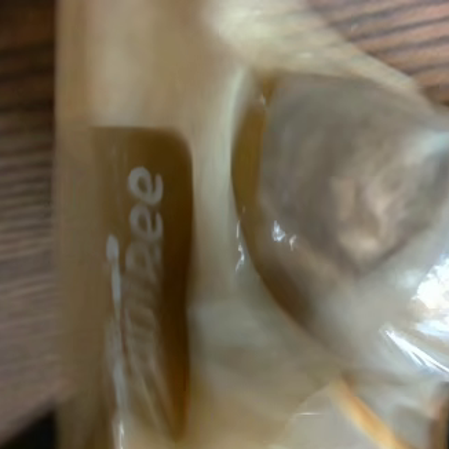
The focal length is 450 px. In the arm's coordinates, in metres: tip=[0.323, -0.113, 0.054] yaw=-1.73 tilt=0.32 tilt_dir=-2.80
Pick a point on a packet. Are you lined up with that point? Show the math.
Packet: at (353, 254)
Spot straight below the gripper: (233, 238)
Gap right in the picture ≈ 0.036 m
Gap up in the picture ≈ -0.006 m
Picture right, in the arm's axes = (cos(yaw), sin(yaw)) = (cos(-1.73), sin(-1.73)) = (-0.159, -0.987)
Picture up, in the arm's axes = (-sin(yaw), cos(yaw)) = (0.987, -0.159)
Move = gap right * picture right + gap up * picture up = 0.036 * (-0.159, -0.987) + (-0.006) * (0.987, -0.159) = (-0.012, -0.035) m
Goal = tip + move = (0.323, -0.113) + (-0.012, -0.035) = (0.311, -0.148) m
Distance to move = sqrt((-0.012)^2 + (-0.035)^2) = 0.037 m
Lined up (within 0.02 m)? 0.037 >= 0.02, so no
